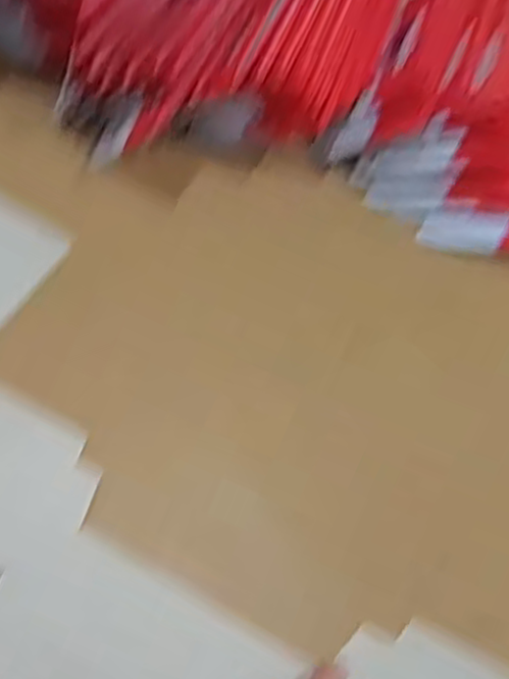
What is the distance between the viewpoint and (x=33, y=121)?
0.651 m

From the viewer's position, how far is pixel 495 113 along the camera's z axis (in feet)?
1.939

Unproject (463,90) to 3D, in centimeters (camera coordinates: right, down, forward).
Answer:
(15.1, -18.2, 59.7)

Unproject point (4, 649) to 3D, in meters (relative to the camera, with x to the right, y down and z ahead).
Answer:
(-0.157, 0.196, 0.429)

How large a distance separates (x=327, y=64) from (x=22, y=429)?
0.369 metres

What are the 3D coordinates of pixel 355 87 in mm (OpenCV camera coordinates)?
(76, -197, 628)

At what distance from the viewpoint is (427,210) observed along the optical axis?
619 mm

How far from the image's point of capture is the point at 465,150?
0.591 metres

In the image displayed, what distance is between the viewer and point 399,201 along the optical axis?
627mm

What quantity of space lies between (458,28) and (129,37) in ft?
0.851

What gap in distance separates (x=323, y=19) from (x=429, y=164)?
144 millimetres

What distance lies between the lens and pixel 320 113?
60.9 centimetres

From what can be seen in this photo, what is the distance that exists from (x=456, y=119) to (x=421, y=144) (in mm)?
30

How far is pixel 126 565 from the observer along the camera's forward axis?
47.0 centimetres

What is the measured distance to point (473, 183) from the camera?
59.8 cm

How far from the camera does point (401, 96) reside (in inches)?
23.59
